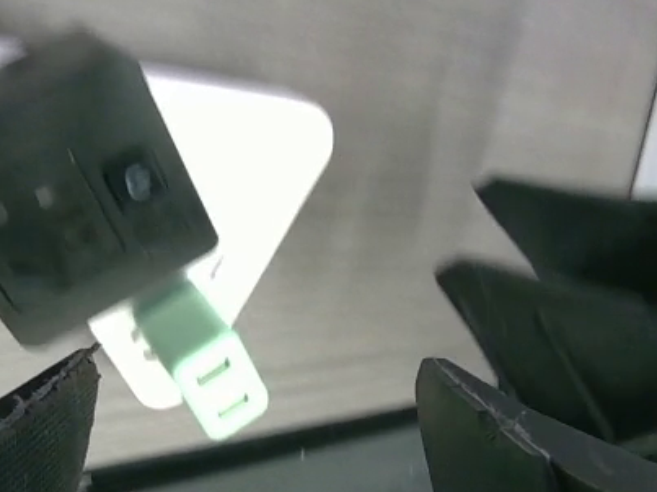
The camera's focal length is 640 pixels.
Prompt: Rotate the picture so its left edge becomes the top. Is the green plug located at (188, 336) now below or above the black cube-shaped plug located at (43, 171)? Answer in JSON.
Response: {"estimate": "below"}

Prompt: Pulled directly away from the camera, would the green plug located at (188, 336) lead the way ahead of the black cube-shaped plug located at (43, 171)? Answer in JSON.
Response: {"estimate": "yes"}

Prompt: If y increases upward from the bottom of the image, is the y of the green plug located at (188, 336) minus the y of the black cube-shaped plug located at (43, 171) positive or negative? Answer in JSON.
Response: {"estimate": "negative"}

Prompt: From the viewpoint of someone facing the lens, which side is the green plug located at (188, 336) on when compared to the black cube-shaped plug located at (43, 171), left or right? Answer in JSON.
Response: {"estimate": "left"}

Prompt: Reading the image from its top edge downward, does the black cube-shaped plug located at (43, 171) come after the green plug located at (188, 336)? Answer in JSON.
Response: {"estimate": "no"}

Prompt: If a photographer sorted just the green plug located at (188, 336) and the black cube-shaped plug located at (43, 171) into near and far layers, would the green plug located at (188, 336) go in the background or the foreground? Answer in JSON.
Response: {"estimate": "the background"}

